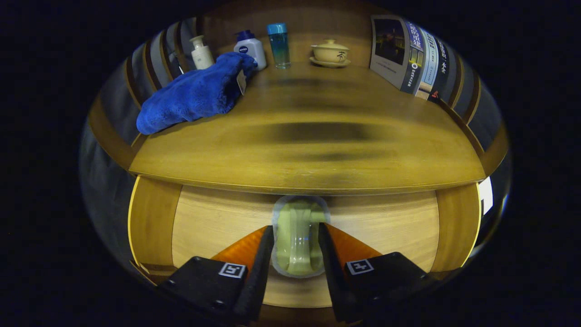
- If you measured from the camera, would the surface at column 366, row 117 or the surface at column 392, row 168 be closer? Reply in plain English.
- Looks like the surface at column 392, row 168.
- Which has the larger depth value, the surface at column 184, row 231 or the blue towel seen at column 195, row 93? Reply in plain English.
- I think the surface at column 184, row 231.
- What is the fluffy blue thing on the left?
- A towel or cloth
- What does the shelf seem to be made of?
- Wood
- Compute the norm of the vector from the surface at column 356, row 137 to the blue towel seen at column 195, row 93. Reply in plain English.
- Close to 7.0in.
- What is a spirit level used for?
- It is used to check whether a surface is level or upright.
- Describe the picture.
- A gripper with black and orange fingers is at a pale green object below a wooden shelf holding bottles, a blue cloth, a lidded cup and some books or boxes.
